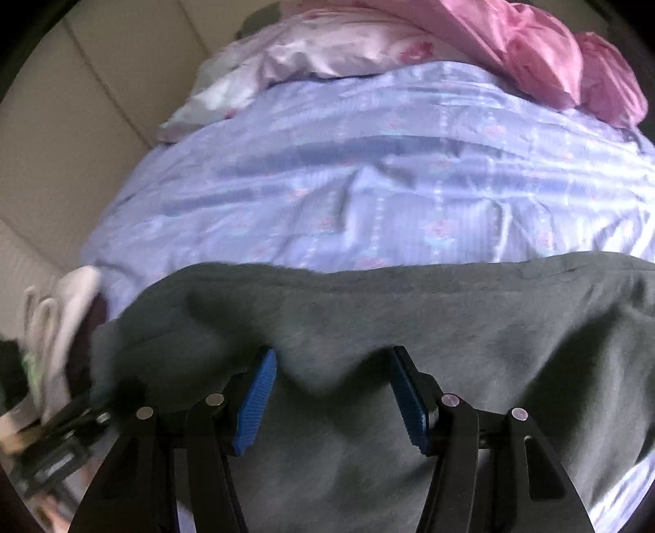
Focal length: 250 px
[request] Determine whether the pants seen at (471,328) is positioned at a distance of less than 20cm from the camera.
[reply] Yes
